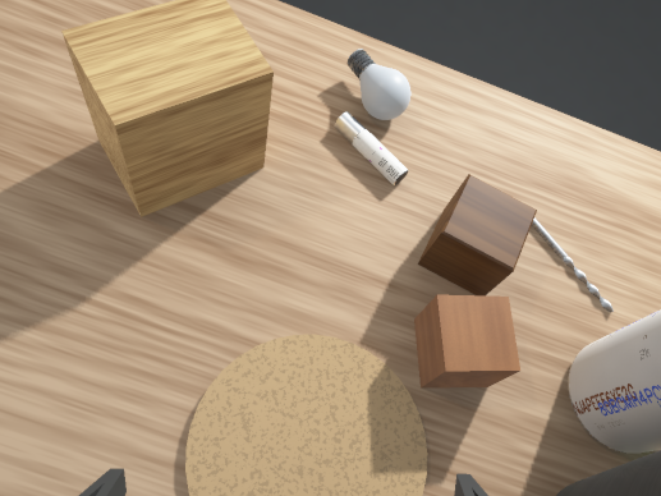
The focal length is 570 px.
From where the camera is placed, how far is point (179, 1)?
0.232 m

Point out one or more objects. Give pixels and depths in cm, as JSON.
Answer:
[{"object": "coaster", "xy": [306, 460], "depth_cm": 22.4}, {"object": "block", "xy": [466, 341], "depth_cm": 22.7}, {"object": "battery", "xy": [371, 148], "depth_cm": 28.8}]

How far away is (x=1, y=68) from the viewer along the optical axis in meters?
0.284

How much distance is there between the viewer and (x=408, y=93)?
0.293 meters

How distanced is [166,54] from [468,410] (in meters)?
0.191

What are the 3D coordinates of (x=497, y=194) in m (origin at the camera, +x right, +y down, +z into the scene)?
(0.076, -0.024, 0.257)

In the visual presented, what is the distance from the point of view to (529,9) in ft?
4.652

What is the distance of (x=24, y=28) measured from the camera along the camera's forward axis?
29.5cm

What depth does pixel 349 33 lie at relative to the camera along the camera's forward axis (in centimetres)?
33.1

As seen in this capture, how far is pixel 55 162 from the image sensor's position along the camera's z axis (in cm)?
26.7

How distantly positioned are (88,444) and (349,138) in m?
0.181

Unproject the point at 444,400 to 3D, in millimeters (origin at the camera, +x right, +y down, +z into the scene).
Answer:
(51, 68, 248)

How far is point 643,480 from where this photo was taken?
0.172 meters
